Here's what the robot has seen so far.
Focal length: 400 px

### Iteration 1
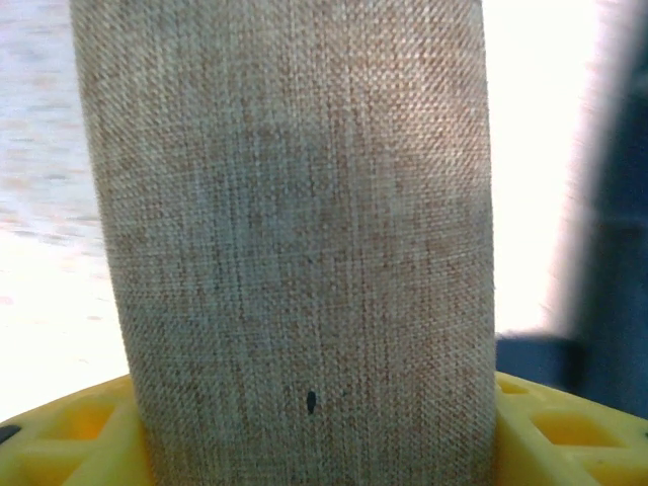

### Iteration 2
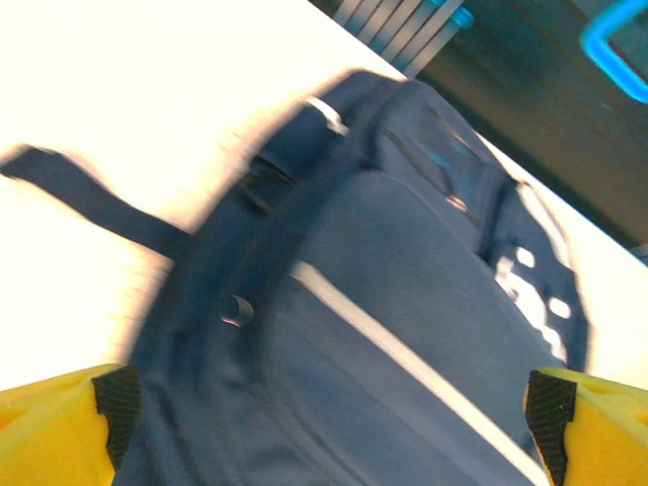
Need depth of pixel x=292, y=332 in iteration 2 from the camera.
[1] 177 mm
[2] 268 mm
[1] 177 mm
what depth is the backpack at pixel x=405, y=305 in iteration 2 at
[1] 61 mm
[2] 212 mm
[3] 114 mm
[2] 212 mm
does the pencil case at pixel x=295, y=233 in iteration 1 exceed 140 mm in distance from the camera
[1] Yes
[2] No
[2] No
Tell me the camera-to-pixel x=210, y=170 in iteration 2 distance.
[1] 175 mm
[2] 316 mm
[2] 316 mm
